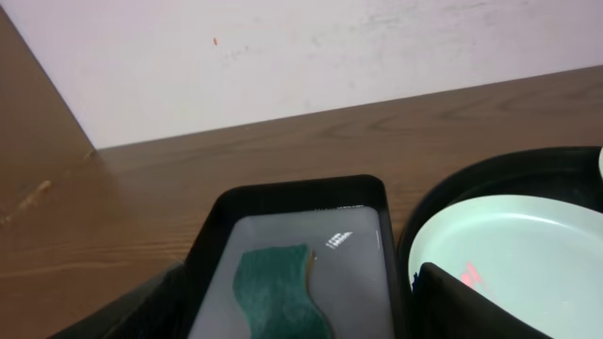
I can touch the green sponge seen at (284, 315) with my fingertips by moving 1.4 cm to the left, 12.4 cm down and 8.4 cm forward.
The separation between the fingertips and the bright plate seen at (515, 244) measures 25.2 cm.
